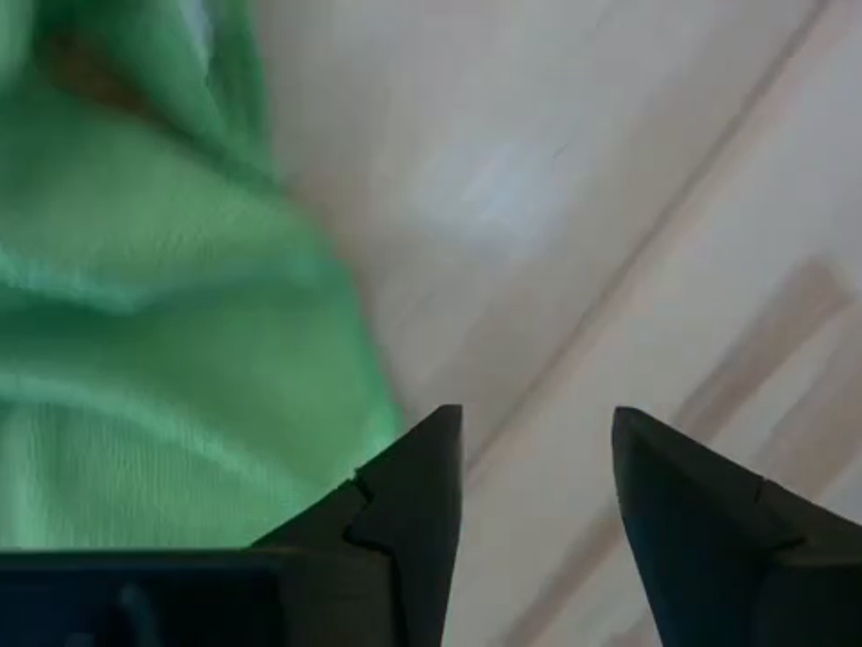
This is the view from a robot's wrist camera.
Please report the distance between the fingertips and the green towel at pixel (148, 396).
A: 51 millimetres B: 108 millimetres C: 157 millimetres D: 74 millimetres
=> B
